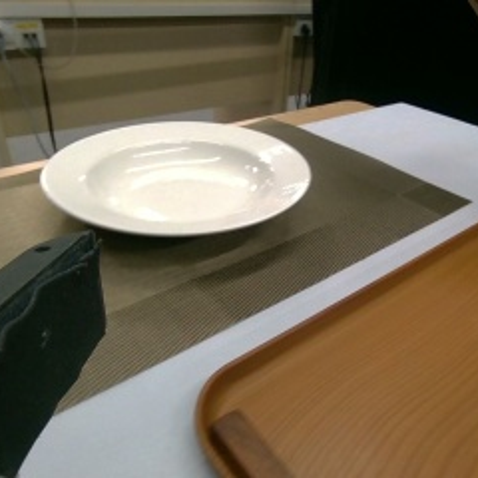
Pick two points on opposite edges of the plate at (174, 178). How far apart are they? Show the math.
Physical span ≈ 20.5 cm
Opposite edges: (40, 179), (309, 179)
Span in pixels = 309 - 40 = 269 px
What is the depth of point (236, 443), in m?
0.180
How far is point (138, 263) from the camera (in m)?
0.302
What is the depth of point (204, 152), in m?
0.426
